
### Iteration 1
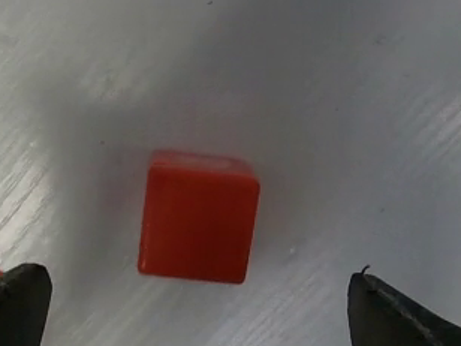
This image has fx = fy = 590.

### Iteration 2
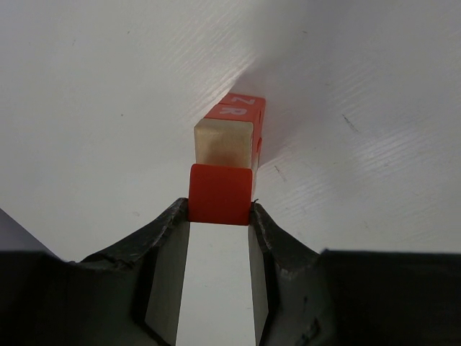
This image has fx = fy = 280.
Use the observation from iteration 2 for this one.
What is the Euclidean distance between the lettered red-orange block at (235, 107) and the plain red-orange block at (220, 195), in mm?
65 millimetres
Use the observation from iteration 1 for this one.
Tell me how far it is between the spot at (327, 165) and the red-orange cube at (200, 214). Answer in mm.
50 millimetres
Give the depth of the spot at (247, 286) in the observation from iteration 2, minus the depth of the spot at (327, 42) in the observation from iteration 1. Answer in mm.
133 millimetres
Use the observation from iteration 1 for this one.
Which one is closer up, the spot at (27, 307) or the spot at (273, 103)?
the spot at (27, 307)
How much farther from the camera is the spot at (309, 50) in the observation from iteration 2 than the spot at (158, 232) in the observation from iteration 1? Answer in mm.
33 millimetres
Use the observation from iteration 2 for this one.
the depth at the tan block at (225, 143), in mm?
144 millimetres
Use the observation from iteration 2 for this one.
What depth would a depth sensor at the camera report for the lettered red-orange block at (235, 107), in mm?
174 millimetres
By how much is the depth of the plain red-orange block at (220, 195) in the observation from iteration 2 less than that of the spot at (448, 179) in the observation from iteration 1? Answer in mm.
52 millimetres
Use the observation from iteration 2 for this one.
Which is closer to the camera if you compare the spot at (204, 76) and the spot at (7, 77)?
the spot at (204, 76)
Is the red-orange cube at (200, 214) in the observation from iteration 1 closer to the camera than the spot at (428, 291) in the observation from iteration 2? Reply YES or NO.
NO
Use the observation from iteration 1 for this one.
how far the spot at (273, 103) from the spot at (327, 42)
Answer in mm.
23 millimetres
